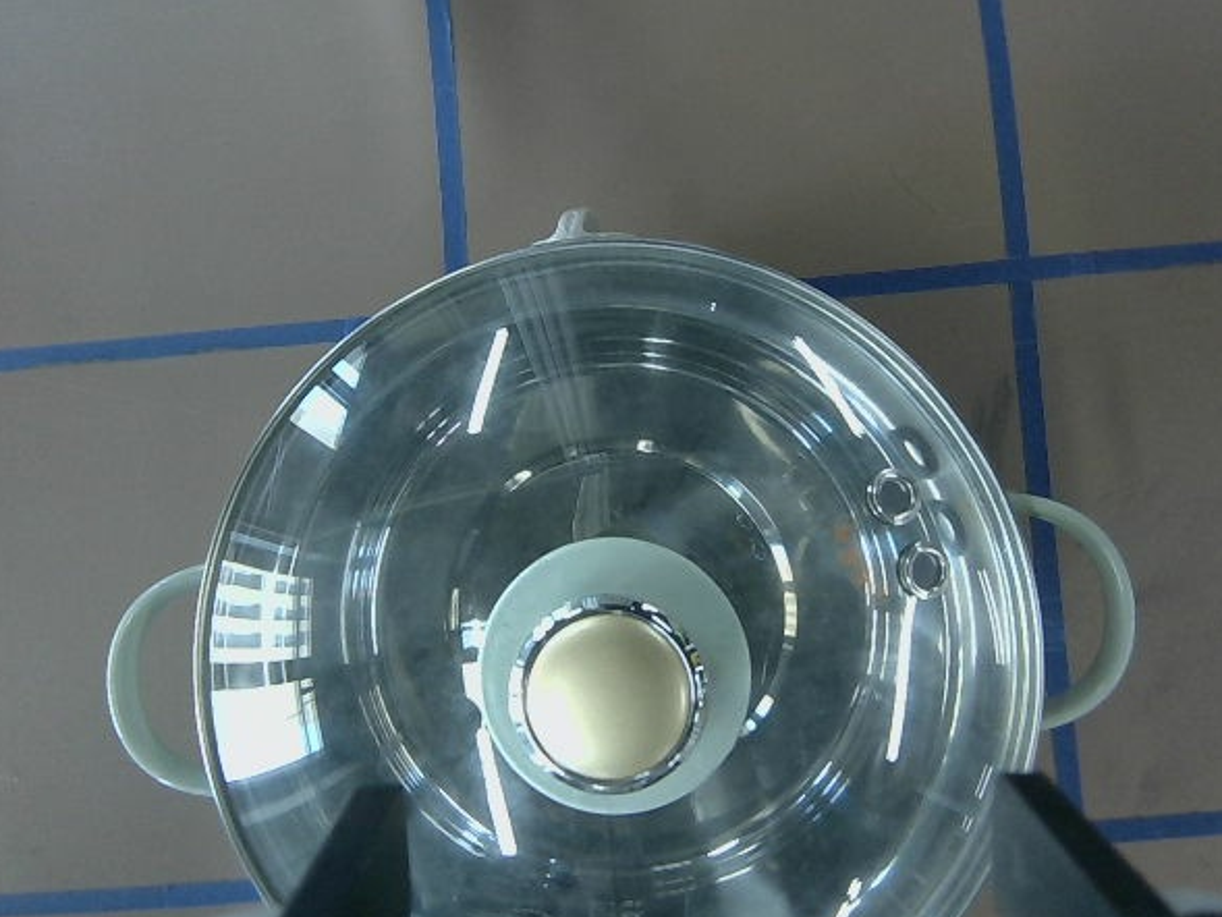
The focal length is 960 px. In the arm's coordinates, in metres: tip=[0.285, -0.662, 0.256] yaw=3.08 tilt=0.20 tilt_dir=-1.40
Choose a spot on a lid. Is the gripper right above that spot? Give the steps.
Lid: pixel (613, 552)
Where the gripper would land: (688, 732)
Gap right in the image ≈ -0.017 m
Gap up in the image ≈ 0.040 m
Image right, in the arm's axes = (cos(yaw), sin(yaw)) = (cos(3.08), sin(3.08)) = (-0.998, 0.062)
Image up, in the arm's axes = (-sin(yaw), cos(yaw)) = (-0.062, -0.998)
Move = gap right × image right + gap up × image up = -0.017 × (-0.998, 0.062) + 0.040 × (-0.062, -0.998) = (0.014, -0.041) m
Goal = tip + move = (0.285, -0.662) + (0.014, -0.041) = (0.299, -0.703) m
Length of the move = √(0.014² + (-0.041)²) = 0.043 m
Lined up (within 0.02 m)? 0.043 ≥ 0.02, so no
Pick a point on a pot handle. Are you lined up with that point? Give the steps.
Pot handle: pixel (185, 774)
Where the gripper would land: (688, 732)
Gap right in the image ≈ -0.153 m
Gap up in the image ≈ -0.026 m
Image right, in the arm's axes = (cos(yaw), sin(yaw)) = (cos(3.08), sin(3.08)) = (-0.998, 0.062)
Image up, in the arm's axes = (-sin(yaw), cos(yaw)) = (-0.062, -0.998)
Move = gap right × image right + gap up × image up = -0.153 × (-0.998, 0.062) + (-0.026) × (-0.062, -0.998) = (0.154, 0.016) m
Goal = tip + move = (0.285, -0.662) + (0.154, 0.016) = (0.439, -0.646) m
Length of the move = √(0.154² + 0.016²) = 0.155 m
Lined up (within 0.02 m)? 0.155 ≥ 0.02, so no
